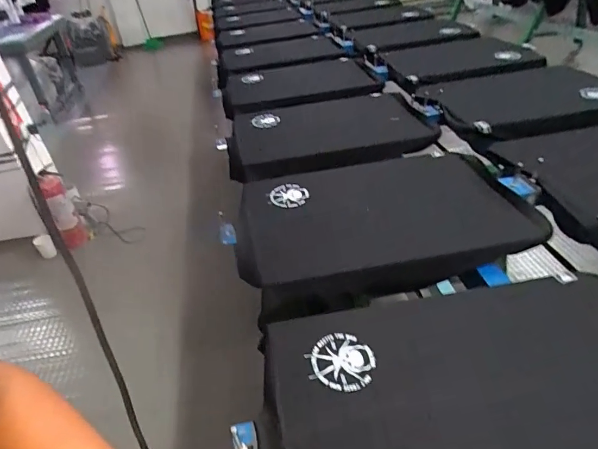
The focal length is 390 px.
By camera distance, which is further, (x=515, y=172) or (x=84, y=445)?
(x=515, y=172)

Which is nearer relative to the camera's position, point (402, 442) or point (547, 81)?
point (402, 442)

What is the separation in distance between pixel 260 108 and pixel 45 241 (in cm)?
120.6

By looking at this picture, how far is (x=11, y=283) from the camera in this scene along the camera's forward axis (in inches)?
66.71

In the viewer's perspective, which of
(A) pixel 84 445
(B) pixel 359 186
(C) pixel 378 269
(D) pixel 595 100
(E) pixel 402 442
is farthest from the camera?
(D) pixel 595 100

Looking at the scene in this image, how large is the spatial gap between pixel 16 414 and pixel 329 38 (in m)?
2.180

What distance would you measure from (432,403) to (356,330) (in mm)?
157

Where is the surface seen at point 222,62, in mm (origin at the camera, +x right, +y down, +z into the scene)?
(-336, -710, 1684)

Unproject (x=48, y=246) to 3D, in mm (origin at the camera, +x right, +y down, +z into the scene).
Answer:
(-1183, 104, 1747)

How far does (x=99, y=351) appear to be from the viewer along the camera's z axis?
5.534 feet

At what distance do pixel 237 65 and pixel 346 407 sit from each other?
5.278 feet

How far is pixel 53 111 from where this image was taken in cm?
223.6

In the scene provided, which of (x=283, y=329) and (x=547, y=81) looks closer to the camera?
(x=283, y=329)

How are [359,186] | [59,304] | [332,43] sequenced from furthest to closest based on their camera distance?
[332,43] → [59,304] → [359,186]

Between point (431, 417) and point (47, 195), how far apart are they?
1.708 meters

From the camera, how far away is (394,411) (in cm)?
62.0

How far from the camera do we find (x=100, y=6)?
1828mm

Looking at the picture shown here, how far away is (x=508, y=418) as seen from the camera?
614mm

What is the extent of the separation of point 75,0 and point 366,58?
1.462 m

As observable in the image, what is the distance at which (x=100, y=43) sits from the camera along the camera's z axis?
2201 millimetres

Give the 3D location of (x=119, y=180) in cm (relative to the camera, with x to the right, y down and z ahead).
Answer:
(-112.0, -27.3, 234.5)

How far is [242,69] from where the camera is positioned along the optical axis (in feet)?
5.764

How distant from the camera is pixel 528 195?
1.042m
